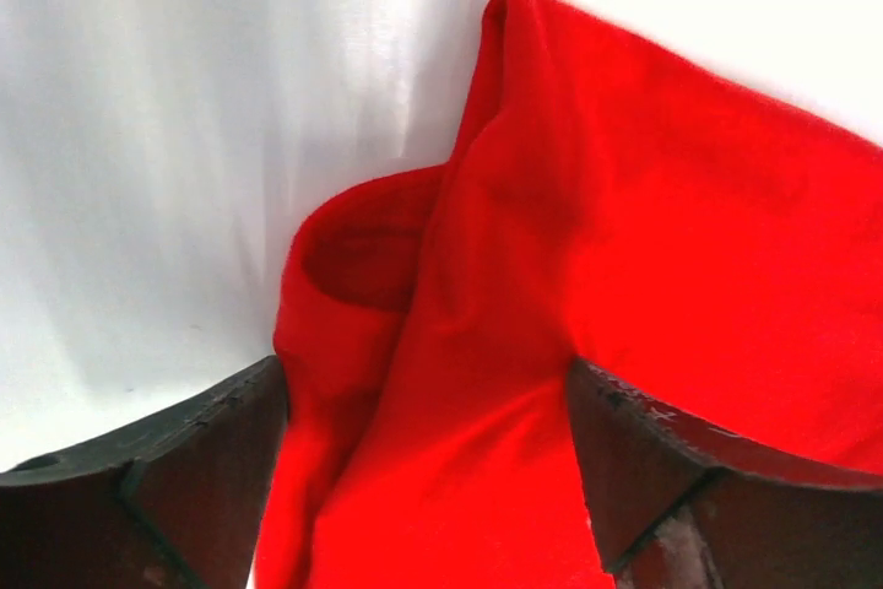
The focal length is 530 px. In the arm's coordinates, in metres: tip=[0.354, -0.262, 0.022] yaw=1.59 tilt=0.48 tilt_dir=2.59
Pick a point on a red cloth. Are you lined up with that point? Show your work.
Red cloth: at (656, 227)
Spot straight below the gripper: (423, 366)
Offset right in the picture: about 0.064 m
Offset up in the picture: about 0.038 m
Picture right, in the arm's axes = (cos(yaw), sin(yaw)) = (cos(1.59), sin(1.59)) = (-0.019, 1.000)
Picture up, in the arm's axes = (-sin(yaw), cos(yaw)) = (-1.000, -0.019)
Move = offset right * picture right + offset up * picture up = 0.064 * (-0.019, 1.000) + 0.038 * (-1.000, -0.019) = (-0.039, 0.063) m
Target = tip + move = (0.354, -0.262) + (-0.039, 0.063) = (0.315, -0.199) m
Length of the move = sqrt((-0.039)^2 + 0.063^2) = 0.074 m
Lined up (within 0.02 m)? 0.074 >= 0.02, so no
